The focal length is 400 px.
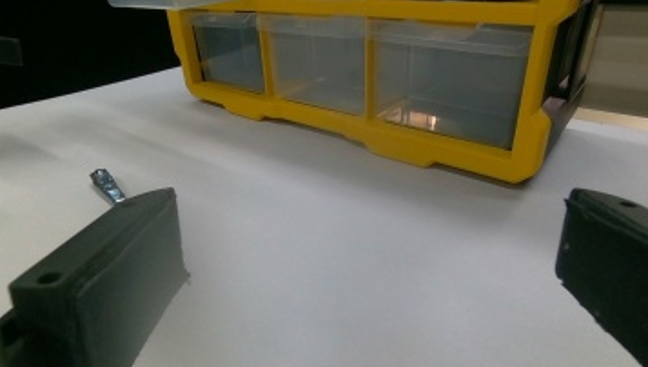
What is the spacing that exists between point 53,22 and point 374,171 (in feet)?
3.044

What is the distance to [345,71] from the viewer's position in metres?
0.336

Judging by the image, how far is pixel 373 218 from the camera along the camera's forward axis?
254mm

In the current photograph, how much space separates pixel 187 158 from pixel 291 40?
142 millimetres

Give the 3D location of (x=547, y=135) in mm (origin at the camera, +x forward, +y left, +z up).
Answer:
(250, -144, 31)

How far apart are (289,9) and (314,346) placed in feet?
0.898

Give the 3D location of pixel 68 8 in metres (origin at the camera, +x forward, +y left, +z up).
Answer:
(0.887, 0.577, 0.396)

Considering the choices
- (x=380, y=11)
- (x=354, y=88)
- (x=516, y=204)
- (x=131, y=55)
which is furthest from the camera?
(x=131, y=55)

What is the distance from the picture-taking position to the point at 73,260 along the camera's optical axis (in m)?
0.063

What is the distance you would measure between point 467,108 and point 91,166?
1.026ft

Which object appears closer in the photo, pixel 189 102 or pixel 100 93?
pixel 189 102

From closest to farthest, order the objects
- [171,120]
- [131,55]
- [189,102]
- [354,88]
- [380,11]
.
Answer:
[380,11]
[354,88]
[171,120]
[189,102]
[131,55]

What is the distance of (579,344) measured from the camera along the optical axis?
0.166m

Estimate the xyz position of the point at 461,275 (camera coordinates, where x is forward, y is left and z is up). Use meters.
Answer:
(0.206, -0.072, -0.048)

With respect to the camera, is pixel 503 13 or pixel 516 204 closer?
pixel 503 13

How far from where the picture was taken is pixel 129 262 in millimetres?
71

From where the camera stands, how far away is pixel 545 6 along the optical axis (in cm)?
21.5

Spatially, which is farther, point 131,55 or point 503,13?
point 131,55

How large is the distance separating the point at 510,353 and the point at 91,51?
108.1 centimetres

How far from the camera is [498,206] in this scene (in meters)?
0.257

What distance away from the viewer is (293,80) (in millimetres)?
380

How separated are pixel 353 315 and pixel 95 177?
23.0cm

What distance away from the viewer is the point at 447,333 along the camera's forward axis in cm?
17.6
